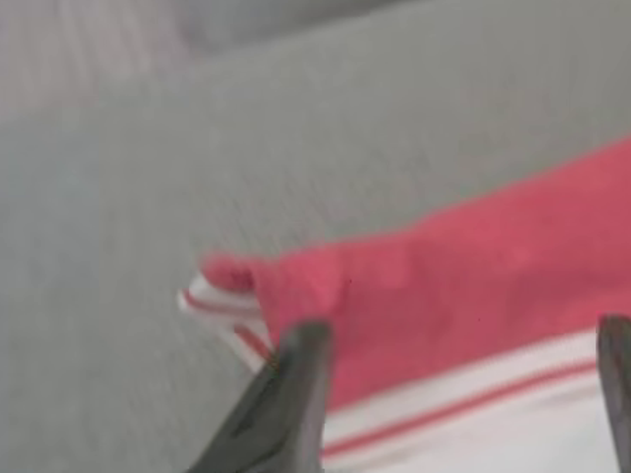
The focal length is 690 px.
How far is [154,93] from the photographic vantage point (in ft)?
1.068

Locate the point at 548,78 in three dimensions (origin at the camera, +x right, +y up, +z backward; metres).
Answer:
(0.100, 0.069, -0.289)

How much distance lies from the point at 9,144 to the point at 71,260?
8.4 centimetres

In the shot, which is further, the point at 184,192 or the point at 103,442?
the point at 184,192

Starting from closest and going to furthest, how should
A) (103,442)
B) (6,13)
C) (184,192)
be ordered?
1. (103,442)
2. (184,192)
3. (6,13)

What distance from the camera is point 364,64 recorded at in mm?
319

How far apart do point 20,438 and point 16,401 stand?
0.52 inches

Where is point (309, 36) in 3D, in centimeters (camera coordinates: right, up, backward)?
(-0.1, 9.5, -34.3)

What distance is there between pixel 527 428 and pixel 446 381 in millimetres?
25

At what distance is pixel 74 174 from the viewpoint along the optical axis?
296 mm

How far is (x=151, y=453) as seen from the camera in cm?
20.5

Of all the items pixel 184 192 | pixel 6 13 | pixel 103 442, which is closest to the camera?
pixel 103 442

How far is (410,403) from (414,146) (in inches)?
4.81

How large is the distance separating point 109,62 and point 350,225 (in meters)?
0.807

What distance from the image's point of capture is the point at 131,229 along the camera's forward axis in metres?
0.267

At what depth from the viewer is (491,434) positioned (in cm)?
17.3

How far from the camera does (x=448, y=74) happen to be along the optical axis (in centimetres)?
30.3

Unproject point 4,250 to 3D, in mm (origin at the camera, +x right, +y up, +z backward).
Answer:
(-109, -6, -272)

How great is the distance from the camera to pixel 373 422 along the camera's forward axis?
0.181 m

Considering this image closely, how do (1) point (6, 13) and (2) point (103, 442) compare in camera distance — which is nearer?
(2) point (103, 442)

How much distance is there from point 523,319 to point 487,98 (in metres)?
0.131

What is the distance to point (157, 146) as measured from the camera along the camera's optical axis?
0.983 ft
